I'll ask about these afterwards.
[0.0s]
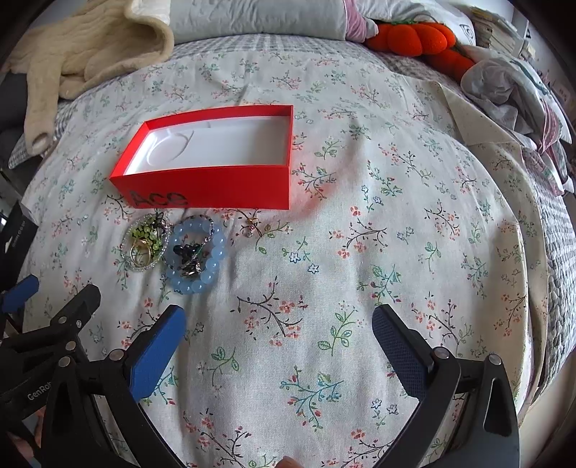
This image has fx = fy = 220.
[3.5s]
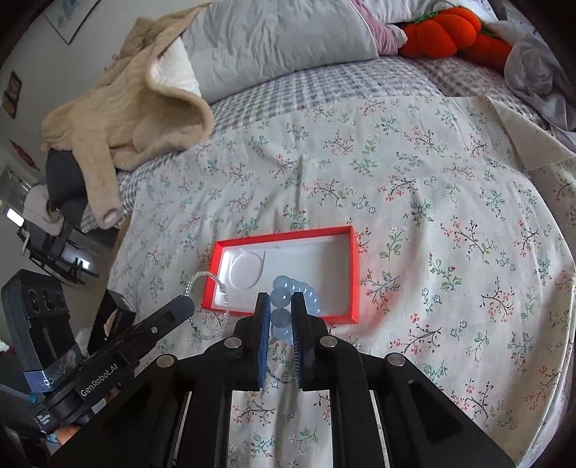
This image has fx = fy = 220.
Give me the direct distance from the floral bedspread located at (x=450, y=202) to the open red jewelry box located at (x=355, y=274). Estimated: 0.178 meters.
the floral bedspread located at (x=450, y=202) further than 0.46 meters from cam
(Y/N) N
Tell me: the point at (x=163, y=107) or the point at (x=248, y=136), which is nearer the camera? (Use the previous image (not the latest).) The point at (x=248, y=136), it seems.
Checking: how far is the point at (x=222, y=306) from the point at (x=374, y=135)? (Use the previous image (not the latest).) Estimated: 0.276 meters.
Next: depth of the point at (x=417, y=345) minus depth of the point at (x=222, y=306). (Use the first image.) About -0.099 meters.
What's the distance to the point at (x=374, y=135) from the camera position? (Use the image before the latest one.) 0.256 meters, roughly.
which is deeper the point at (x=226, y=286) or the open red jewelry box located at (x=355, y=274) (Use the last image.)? The point at (x=226, y=286) is the farther one.
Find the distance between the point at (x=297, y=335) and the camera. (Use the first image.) Maybe 0.154 meters.
